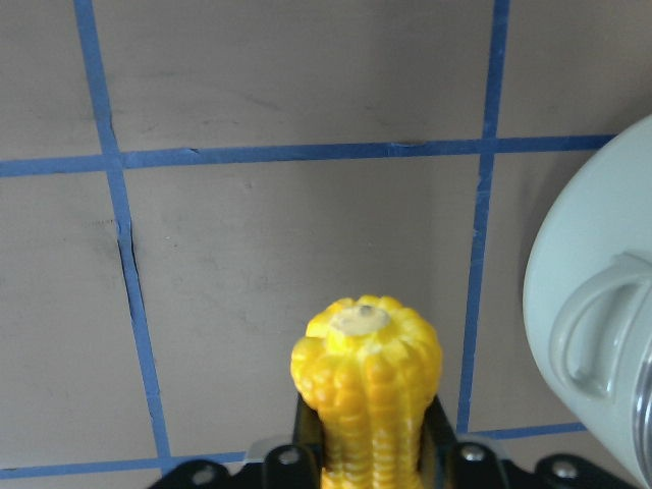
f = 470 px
Input: Am I right that pixel [223, 292] is closer to the camera than pixel [545, 313], or not? (Y/N)
Output: N
Input: From the camera's point of view, how much farther is pixel [522, 362] than pixel [34, 285], in cm? Round it.
Output: 5
Input: how far is pixel [428, 85] from pixel [223, 292] in real life
Answer in cm. Round it.
Output: 19
Input: How far is it from pixel [522, 362] over to pixel [295, 271], in cm? Round it.
Output: 19
